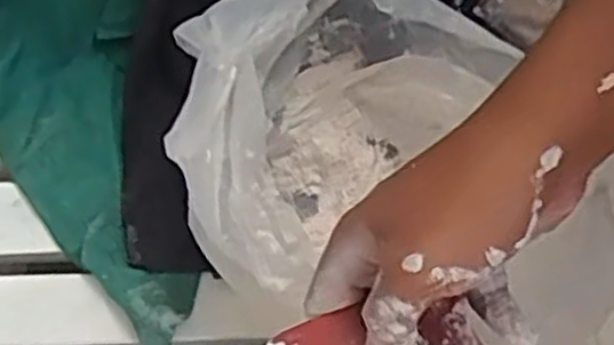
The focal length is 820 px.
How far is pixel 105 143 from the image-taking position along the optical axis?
55.4 cm

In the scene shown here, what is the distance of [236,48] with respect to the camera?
43.5 cm

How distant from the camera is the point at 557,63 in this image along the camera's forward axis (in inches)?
12.50

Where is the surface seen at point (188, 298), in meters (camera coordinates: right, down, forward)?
(-0.073, 0.078, 0.498)

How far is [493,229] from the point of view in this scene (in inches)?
12.25

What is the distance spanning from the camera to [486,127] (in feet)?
1.082

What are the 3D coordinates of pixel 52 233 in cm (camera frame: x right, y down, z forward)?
(-16.5, 4.0, 52.1)

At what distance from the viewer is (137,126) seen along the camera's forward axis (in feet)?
1.822

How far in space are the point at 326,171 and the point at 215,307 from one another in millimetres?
119

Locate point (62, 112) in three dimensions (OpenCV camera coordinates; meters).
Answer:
(-0.168, -0.041, 0.558)

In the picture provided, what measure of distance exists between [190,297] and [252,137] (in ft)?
0.404

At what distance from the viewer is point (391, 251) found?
0.316 meters

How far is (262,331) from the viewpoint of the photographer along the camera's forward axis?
1.664 feet

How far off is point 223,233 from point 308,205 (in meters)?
0.134

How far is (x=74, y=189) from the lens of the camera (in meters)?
0.530

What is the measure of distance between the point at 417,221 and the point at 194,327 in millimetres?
226

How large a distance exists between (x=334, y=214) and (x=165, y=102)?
0.433ft

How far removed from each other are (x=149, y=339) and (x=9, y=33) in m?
0.240
